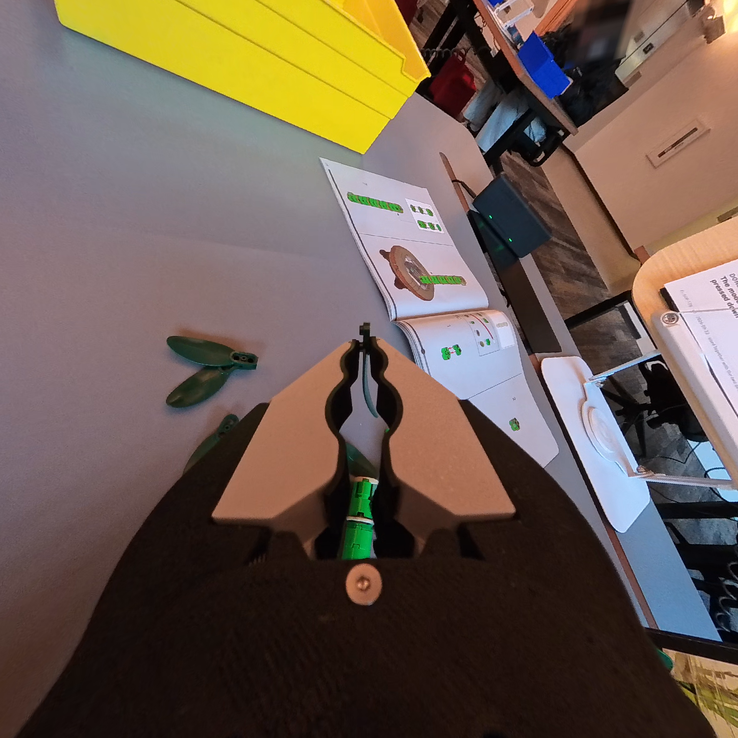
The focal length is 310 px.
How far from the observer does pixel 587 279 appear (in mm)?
3494

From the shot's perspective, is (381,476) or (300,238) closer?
(381,476)

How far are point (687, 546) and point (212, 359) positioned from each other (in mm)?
2240

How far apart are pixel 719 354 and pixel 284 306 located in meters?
0.396

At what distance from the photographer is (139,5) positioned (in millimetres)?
213

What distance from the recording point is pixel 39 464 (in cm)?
13.0

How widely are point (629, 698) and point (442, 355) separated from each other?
10.18 inches

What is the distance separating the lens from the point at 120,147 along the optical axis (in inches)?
8.12

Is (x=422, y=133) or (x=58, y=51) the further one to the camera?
(x=422, y=133)

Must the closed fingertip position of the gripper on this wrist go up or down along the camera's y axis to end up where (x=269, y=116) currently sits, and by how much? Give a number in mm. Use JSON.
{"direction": "up", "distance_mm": 236}

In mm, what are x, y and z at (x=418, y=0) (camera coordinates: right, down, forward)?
(444, -3312, 2784)

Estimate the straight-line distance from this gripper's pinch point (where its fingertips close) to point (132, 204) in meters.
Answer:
0.179

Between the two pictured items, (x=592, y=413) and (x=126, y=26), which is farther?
(x=592, y=413)

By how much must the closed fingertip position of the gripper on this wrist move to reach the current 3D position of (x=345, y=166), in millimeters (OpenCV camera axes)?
(-25, -213, 193)

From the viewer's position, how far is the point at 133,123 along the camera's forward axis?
0.718ft

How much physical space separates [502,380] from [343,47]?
1.130ft

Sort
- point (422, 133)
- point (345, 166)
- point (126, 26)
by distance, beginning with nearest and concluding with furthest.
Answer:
point (126, 26), point (345, 166), point (422, 133)

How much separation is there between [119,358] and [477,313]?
328 mm

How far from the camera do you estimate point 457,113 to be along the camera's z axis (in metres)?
2.921

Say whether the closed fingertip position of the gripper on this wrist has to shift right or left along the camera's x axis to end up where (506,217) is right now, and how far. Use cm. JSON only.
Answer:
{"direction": "right", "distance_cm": 22.3}

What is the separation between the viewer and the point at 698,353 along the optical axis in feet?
0.952

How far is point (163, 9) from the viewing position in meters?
0.217

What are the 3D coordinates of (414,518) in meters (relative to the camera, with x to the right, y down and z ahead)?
(0.010, 0.034, 0.070)

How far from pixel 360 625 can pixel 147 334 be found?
18.5cm

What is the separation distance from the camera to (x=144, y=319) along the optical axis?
0.174m

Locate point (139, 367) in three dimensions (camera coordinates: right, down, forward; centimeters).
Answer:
(-12.2, -0.1, 16.4)

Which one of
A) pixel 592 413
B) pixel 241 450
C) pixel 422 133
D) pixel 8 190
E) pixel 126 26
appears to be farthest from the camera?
pixel 422 133
